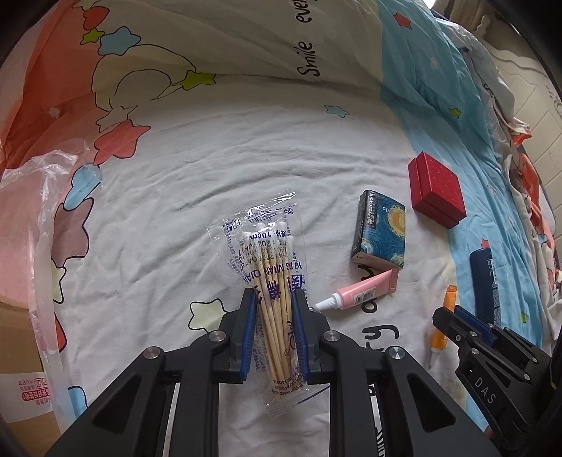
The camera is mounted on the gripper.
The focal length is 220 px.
ok so the point at [379, 213] and the point at [266, 238], which one is further away from the camera in this shot -> The point at [379, 213] is the farther one.
what is distance between the point at [241, 223] and the point at [379, 213]
A rough figure will do. -> It's about 115 millimeters.
depth of the point at [119, 179]
A rough figure will do. -> About 172 millimeters.
Which of the point at [316, 147] and the point at [241, 223] is the camera farther from? -> It's the point at [316, 147].
please estimate depth for the point at [178, 367]
A rough figure will do. -> Somewhere near 65 millimeters.
What's the z-distance of the point at [366, 144] from the camera? A rough figure will do. -> Maybe 226 millimeters.
The point at [266, 238] and the point at [178, 367]: distance? A rough figure will do. -> approx 76 millimeters
